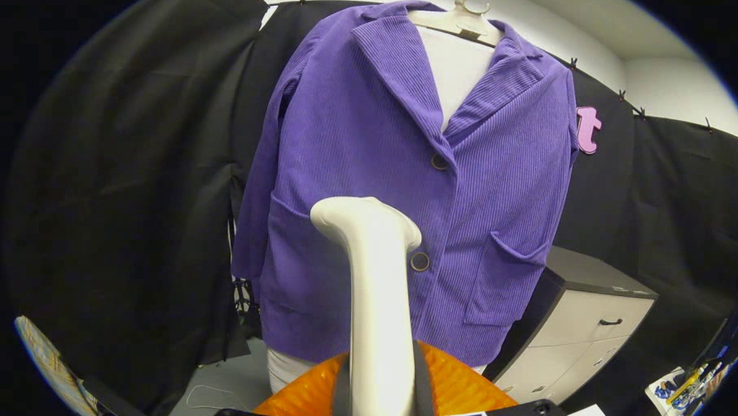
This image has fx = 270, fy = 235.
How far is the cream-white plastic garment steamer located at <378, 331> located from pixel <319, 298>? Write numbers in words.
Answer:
Twenty-one centimetres.
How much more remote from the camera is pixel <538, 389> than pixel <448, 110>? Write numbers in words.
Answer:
Fifteen centimetres.
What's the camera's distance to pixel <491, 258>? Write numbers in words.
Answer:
Thirty centimetres.
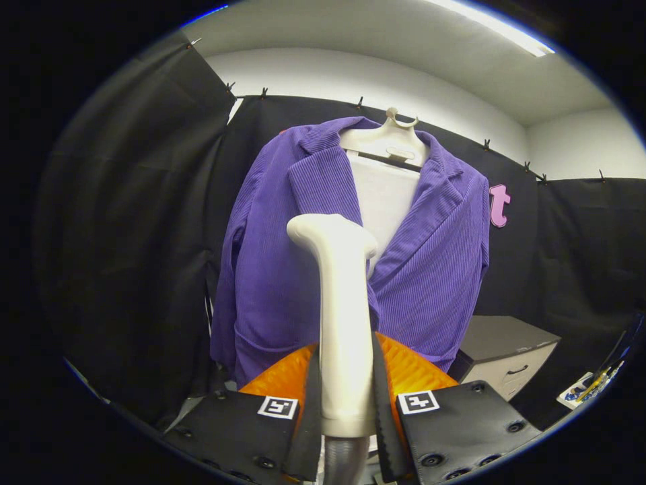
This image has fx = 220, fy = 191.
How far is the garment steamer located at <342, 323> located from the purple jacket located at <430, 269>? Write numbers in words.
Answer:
Twenty-three centimetres.
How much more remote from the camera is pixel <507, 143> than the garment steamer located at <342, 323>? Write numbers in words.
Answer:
One hundred eighteen centimetres.
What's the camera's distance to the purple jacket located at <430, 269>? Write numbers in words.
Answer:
Twenty-nine centimetres.
